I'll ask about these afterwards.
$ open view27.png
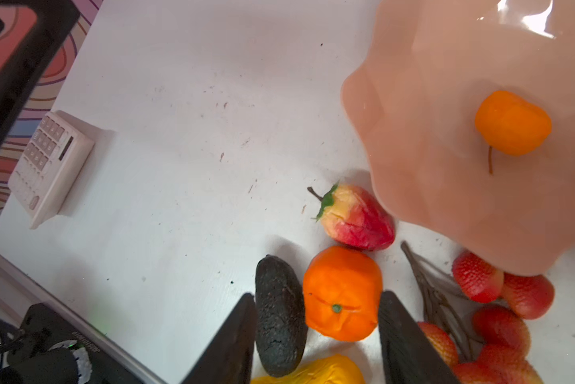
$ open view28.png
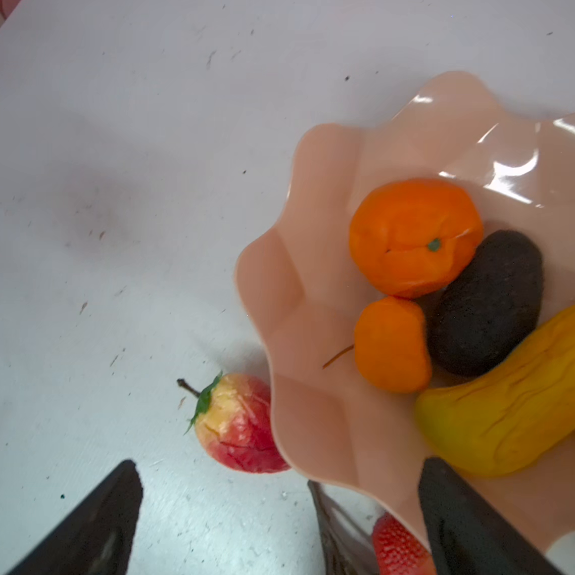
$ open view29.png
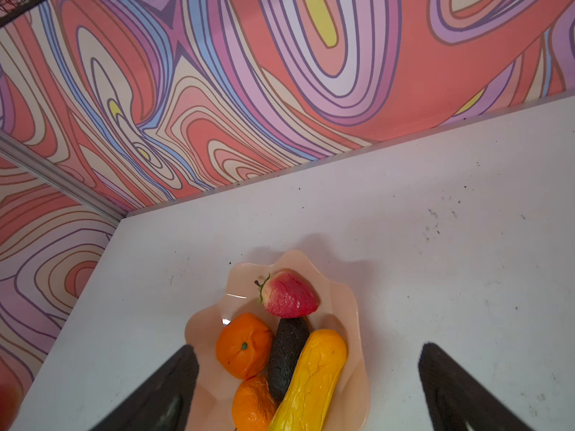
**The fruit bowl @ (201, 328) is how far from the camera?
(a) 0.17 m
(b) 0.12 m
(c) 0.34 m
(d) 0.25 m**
(c) 0.34 m

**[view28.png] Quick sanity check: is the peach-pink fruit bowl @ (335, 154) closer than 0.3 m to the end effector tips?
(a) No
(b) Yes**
(b) Yes

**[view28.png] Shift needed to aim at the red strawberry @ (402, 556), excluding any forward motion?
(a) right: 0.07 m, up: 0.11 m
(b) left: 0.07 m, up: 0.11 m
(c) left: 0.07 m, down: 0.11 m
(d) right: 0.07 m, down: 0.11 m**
(d) right: 0.07 m, down: 0.11 m

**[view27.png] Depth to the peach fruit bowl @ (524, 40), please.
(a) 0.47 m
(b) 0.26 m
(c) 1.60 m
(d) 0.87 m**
(b) 0.26 m

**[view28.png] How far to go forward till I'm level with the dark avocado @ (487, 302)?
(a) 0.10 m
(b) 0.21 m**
(a) 0.10 m

